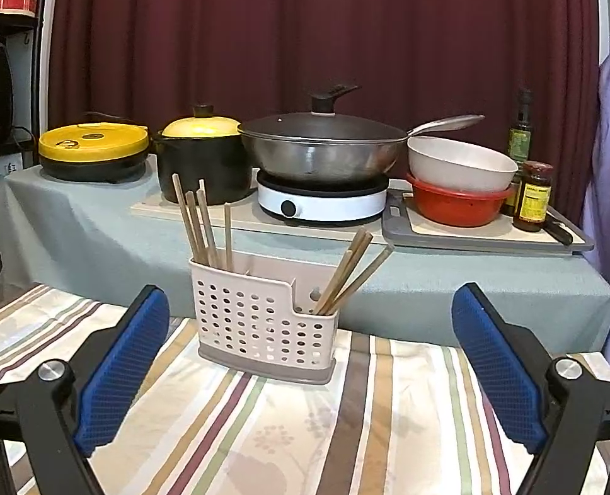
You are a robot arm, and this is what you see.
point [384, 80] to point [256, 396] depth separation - 50.3 cm
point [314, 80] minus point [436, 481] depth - 66.8 cm
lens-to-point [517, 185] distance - 66.8 cm
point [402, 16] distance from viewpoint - 88.6 cm
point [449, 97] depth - 95.3 cm
